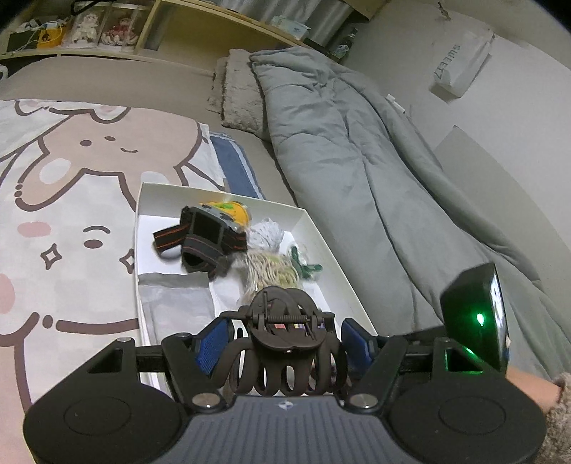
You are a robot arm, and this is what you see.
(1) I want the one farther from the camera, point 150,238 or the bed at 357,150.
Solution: the bed at 357,150
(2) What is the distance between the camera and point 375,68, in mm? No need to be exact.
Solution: approx. 1016 millimeters
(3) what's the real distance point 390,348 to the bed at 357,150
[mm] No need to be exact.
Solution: approx. 642 millimeters
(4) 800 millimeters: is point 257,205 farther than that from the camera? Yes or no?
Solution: no
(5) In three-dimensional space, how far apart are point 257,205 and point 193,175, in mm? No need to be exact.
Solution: approx. 125 millimeters
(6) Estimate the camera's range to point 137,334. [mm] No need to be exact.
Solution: approx. 220 millimeters
